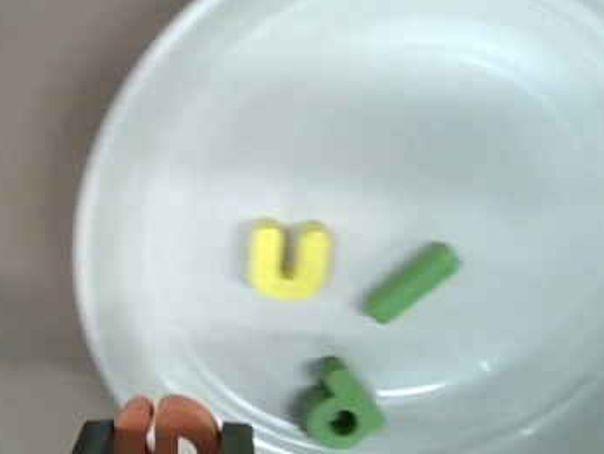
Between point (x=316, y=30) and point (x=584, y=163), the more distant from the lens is point (x=584, y=163).
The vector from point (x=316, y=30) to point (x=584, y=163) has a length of nine centimetres.
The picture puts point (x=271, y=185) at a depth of twenty centimetres.
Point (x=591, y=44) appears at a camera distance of nineteen centimetres.
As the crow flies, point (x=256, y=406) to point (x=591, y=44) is fifteen centimetres.
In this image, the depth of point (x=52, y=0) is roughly eighteen centimetres.
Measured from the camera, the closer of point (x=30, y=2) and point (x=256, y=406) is point (x=30, y=2).
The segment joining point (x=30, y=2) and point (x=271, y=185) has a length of nine centimetres.
